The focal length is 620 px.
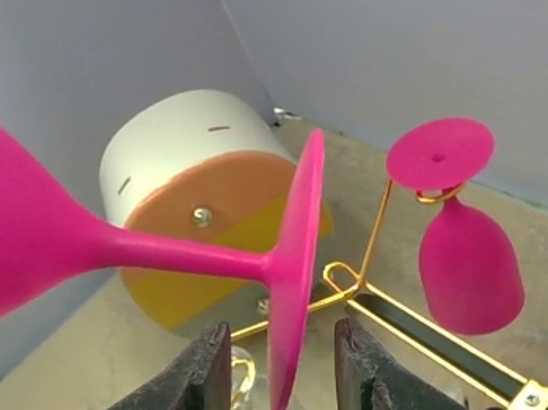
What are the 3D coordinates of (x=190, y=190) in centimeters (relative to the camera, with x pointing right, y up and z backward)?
(-8.0, 1.3, -60.4)

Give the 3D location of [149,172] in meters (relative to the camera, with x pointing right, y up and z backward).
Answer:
(-0.123, 0.032, -0.622)

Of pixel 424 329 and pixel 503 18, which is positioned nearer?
pixel 424 329

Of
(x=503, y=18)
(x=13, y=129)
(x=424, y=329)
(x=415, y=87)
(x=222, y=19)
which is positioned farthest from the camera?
(x=222, y=19)

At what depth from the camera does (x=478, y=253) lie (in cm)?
46.6

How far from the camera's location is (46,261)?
0.496 ft

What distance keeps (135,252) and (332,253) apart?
610 mm

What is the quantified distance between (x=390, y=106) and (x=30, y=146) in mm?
492

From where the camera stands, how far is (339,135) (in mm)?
969

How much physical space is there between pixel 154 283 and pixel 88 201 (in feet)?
1.110

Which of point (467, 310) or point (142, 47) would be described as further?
point (142, 47)

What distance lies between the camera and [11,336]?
0.921 meters

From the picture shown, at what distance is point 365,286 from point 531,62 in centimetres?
35.7

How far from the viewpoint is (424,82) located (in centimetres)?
75.4

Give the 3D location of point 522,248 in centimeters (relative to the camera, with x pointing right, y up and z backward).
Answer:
(28.1, -5.0, -69.0)

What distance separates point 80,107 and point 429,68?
47.9cm

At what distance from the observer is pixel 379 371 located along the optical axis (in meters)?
0.103

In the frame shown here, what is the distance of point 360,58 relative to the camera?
32.20 inches

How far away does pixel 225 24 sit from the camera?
39.04 inches

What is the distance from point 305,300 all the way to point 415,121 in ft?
2.374

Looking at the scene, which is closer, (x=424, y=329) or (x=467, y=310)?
(x=424, y=329)

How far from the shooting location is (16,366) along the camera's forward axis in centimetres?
89.7

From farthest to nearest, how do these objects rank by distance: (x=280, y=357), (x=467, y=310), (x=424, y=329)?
(x=467, y=310) → (x=424, y=329) → (x=280, y=357)
